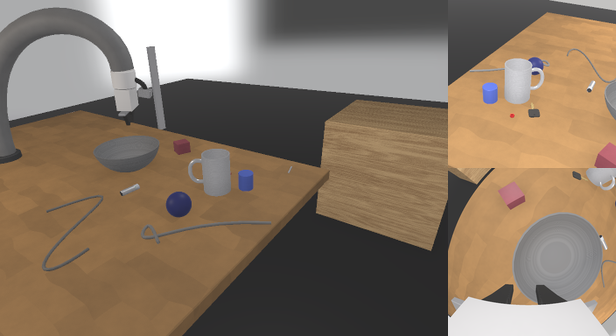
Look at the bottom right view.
Prompt: For a straight-on approach to the bowl, what lateral and vertical repositioning does the gripper need first?
Response: 8.0cm to the right, 1.3cm up.

Prompt: For a straight-on approach to the block, what lateral and vertical repositioning does the gripper need first?
Response: 2.5cm to the left, 14.3cm up.

Prompt: For a straight-on approach to the battery, what lateral and vertical repositioning does the gripper need first?
Response: 22.8cm to the right, 5.5cm up.

Prompt: For a straight-on approach to the key, what lateral and vertical repositioning does the gripper need first?
Response: 15.6cm to the right, 25.3cm up.

Prompt: How far ahead, along the approach direction, is the bowl from the gripper fingers?
Response: Around 10.6cm.

Prompt: What forward distance along the gripper's axis separates the fingertips from the key?
Response: Around 9.0cm.

